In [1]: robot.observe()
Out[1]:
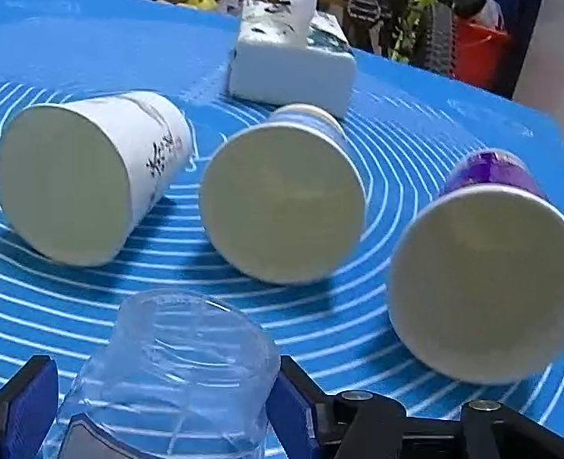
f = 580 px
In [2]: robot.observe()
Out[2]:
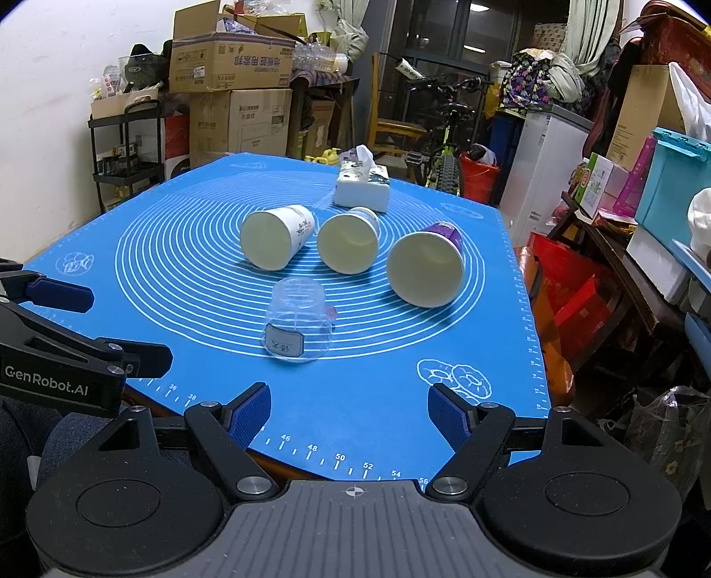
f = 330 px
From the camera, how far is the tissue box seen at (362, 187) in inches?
20.2 inches
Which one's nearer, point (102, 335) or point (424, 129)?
Point (102, 335)
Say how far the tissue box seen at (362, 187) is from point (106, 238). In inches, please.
16.2 inches
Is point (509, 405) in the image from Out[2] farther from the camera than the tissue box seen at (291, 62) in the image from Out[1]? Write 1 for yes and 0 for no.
0
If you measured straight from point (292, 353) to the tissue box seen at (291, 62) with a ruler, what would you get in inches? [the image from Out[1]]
9.8 inches
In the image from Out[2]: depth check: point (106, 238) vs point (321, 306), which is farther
Point (106, 238)
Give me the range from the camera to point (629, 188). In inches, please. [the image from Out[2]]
26.0 inches
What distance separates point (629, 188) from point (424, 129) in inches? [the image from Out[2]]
64.9 inches
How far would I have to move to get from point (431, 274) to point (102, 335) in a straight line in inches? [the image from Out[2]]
12.9 inches
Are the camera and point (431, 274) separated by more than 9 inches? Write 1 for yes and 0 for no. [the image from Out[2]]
1
